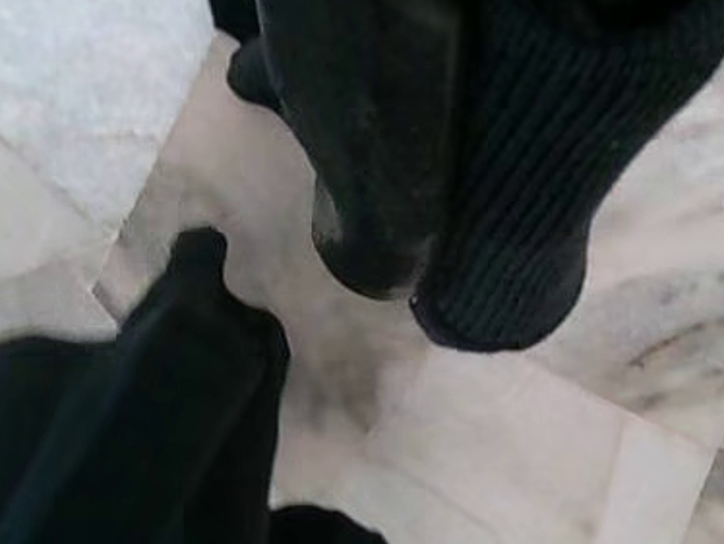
**Identify the one closer to the camera: the surface at (2, 148) or the surface at (492, 471).**
surface at (2, 148)

**Determine whether the surface at (705, 138) is located at a distance greater than 40 centimeters from the camera. Return a boolean.**
true

**So how far away from us is the surface at (664, 272) in this picture? (Unit: cm) Digits only.**
73.0

**Estimate the distance between the camera and the surface at (134, 219). (Unit: cm) Digits only.**
71.5

**Report the depth value at the surface at (616, 368). (Unit: cm) Digits only.**
76.8

